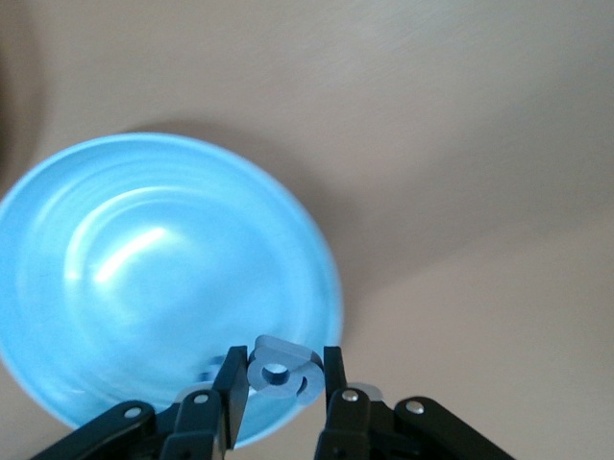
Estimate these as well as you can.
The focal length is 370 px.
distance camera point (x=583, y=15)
191mm, roughly.

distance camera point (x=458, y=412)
260mm, roughly.

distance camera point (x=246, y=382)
153mm, roughly.

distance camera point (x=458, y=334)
243mm, roughly.

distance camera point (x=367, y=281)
233mm, roughly.

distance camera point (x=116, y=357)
242mm, roughly.

